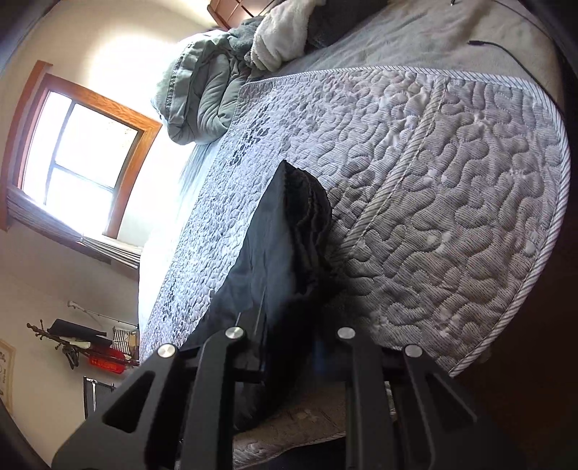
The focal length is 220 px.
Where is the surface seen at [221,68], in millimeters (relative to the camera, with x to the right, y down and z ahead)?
(-295, -708, 712)

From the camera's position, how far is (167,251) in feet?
3.209

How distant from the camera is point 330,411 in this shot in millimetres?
167

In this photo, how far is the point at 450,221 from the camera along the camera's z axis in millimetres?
151

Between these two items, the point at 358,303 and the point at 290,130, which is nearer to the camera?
the point at 358,303

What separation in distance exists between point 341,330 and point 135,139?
2.384 metres

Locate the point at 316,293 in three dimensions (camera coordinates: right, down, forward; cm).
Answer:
(1.1, 2.5, 9.1)

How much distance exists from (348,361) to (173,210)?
128.7 centimetres

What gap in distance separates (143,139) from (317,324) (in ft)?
7.464

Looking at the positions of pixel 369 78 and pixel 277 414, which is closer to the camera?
pixel 277 414

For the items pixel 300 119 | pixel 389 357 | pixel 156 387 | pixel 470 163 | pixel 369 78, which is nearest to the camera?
pixel 156 387

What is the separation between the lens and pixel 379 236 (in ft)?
0.661

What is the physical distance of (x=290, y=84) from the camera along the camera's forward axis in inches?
18.21

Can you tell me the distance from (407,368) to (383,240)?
0.156 meters

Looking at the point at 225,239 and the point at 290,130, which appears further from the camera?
the point at 225,239

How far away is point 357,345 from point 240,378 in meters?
0.042

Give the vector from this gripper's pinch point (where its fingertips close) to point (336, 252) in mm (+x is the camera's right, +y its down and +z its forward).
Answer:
(48, -18, 103)

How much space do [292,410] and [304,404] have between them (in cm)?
2.0

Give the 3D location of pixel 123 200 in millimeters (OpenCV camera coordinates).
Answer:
(-1709, -346, 1758)

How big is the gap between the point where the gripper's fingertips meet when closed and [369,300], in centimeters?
9.6

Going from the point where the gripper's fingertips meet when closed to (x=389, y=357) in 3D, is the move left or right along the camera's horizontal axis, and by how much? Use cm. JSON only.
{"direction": "right", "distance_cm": 3.5}

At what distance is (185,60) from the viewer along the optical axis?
0.612 metres

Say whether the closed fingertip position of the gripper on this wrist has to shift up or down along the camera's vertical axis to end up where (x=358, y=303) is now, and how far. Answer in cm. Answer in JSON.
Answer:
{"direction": "down", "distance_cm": 2.9}

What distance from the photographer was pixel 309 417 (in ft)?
0.577

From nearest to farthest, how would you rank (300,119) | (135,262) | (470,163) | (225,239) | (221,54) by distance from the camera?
1. (470,163)
2. (300,119)
3. (225,239)
4. (221,54)
5. (135,262)

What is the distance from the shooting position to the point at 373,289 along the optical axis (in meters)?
0.190

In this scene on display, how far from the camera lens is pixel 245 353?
0.070m
